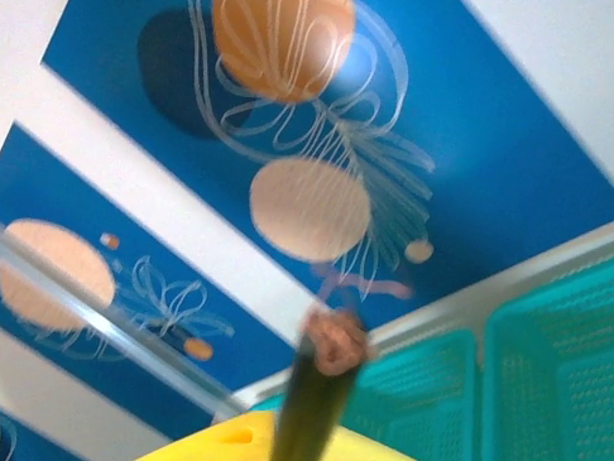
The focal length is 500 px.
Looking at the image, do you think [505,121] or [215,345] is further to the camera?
[215,345]

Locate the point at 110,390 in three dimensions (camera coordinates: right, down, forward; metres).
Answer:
(-0.371, 0.303, 0.897)

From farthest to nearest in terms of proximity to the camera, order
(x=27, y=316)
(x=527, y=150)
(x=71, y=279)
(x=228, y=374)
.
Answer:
(x=228, y=374)
(x=71, y=279)
(x=27, y=316)
(x=527, y=150)

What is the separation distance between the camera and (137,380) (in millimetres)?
944

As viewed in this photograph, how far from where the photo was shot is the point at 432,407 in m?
0.752

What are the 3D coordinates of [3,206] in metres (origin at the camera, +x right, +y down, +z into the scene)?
(-0.532, -0.043, 0.834)

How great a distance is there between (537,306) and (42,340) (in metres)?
0.806

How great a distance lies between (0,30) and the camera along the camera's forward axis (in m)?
0.620

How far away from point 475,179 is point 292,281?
315mm

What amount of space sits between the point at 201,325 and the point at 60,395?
0.909ft

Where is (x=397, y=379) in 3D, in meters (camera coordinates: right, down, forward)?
(0.138, 0.229, 0.760)

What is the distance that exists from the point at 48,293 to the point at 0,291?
83 mm

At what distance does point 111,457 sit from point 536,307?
735mm

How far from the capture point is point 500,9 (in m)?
0.480

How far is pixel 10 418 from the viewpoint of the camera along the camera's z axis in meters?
0.764

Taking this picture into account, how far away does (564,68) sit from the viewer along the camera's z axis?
0.497 metres

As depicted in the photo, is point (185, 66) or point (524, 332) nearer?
point (185, 66)

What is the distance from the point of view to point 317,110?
585mm

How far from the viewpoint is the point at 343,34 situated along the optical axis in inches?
20.73

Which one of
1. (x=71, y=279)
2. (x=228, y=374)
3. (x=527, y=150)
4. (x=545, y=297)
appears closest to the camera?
(x=527, y=150)

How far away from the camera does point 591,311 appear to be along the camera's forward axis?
0.605 m

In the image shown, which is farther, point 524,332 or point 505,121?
point 524,332

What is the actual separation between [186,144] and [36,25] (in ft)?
0.759
